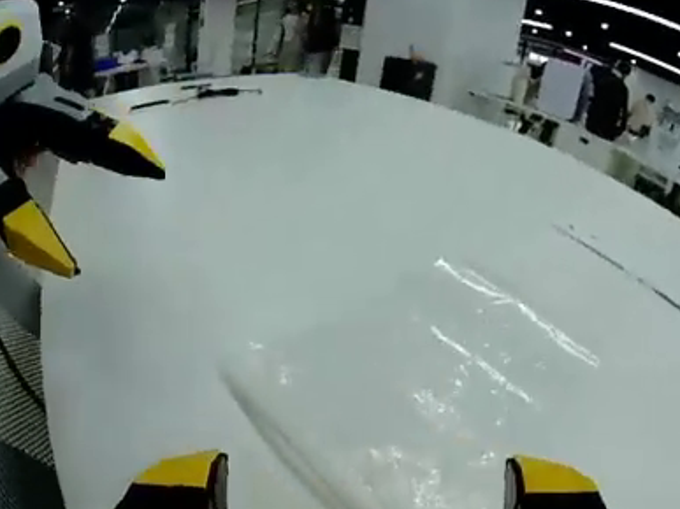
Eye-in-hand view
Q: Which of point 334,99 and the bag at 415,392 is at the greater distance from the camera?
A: point 334,99
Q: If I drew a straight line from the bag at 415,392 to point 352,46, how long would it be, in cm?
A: about 356.2 cm
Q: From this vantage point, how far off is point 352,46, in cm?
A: about 312.2 cm
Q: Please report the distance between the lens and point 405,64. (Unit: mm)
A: about 2369 mm
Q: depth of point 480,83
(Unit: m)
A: about 2.474 m
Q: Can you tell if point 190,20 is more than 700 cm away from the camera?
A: no
